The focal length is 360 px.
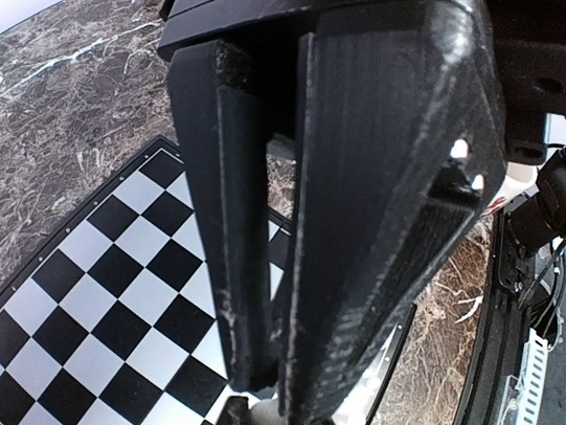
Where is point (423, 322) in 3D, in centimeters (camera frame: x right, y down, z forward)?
(13.3, 10.3, 31.1)

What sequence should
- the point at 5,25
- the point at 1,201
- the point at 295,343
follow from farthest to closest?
the point at 5,25 > the point at 1,201 > the point at 295,343

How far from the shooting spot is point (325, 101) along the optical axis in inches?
1.83

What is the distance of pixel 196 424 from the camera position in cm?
20.1

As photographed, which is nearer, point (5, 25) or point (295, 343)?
point (295, 343)

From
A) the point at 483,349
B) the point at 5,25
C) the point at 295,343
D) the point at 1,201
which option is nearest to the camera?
the point at 295,343

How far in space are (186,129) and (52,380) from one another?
0.219 m

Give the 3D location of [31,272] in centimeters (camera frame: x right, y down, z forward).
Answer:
(-18.3, 4.4, 21.6)

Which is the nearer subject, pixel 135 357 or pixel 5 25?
pixel 135 357

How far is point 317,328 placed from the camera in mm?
57

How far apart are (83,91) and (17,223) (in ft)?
0.555

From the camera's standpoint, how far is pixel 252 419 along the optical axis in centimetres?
7.8

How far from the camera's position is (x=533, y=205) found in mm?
368

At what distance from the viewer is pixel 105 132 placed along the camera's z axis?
12.49 inches

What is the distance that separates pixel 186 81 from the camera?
0.065 m

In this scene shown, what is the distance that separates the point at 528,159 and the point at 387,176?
2.37 inches

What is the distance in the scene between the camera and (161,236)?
0.264 meters

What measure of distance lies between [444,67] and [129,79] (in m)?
0.403

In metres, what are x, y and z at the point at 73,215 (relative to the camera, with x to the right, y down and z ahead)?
(-0.164, 0.002, 0.249)

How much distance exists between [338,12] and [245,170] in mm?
31

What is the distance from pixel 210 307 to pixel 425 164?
0.747 ft

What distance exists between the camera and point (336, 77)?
0.045 metres

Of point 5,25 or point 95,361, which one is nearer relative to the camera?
point 95,361
